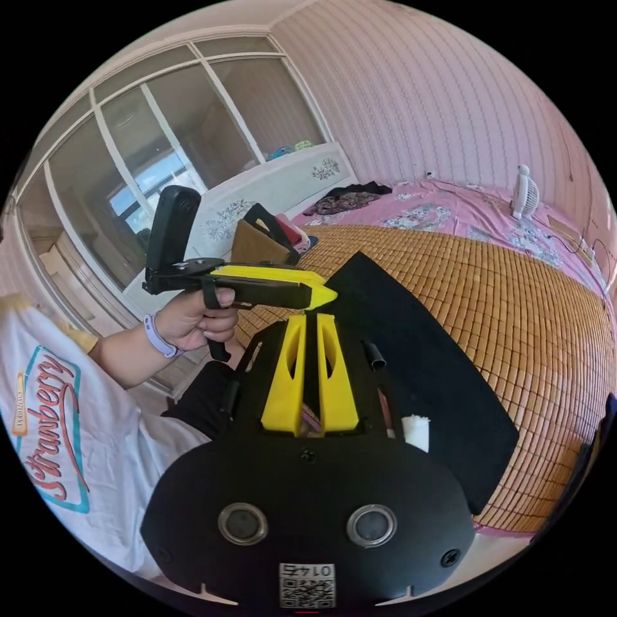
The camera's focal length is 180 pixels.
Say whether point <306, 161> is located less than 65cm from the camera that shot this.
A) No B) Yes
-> A
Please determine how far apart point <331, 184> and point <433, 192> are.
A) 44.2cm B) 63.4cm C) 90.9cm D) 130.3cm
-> C
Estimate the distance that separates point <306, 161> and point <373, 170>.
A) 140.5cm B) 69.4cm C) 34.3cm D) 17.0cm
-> B
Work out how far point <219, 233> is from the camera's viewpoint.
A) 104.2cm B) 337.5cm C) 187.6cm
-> A
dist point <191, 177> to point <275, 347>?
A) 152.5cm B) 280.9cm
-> A
